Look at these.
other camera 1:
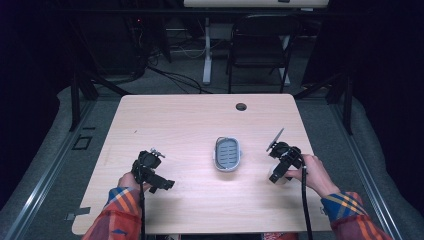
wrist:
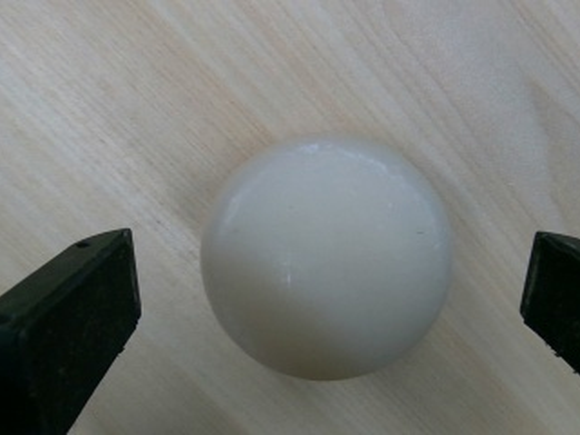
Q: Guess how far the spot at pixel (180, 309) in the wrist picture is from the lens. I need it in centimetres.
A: 13.7 cm
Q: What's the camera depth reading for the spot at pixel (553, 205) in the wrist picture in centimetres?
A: 12.9 cm
